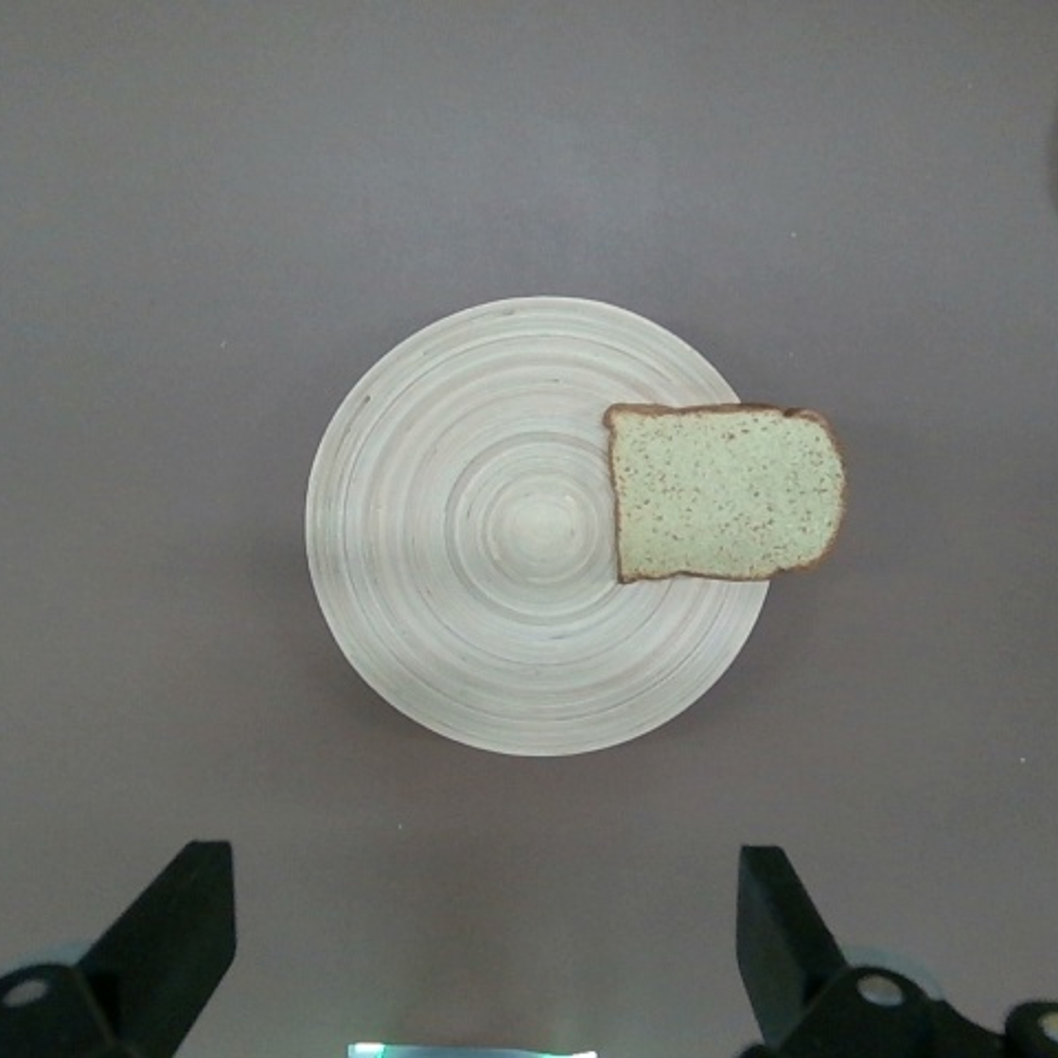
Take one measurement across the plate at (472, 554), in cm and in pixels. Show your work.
Real size ≈ 29.8 cm
Opposite edges: (492, 302), (565, 754)
Size in the image = √((565 - 492)² + (754 - 302)²) = 458 px
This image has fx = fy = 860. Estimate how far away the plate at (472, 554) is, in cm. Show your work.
Distance = focal length × real size / size in the image = 860 × 29.8 / 458 = 56.0 cm
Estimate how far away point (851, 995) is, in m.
0.103
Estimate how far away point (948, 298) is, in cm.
55.1
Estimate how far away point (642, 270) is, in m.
0.546
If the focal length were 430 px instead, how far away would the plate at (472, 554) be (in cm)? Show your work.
Distance = focal length × real size / size in the image = 430 × 29.8 / 458 = 28.0 cm
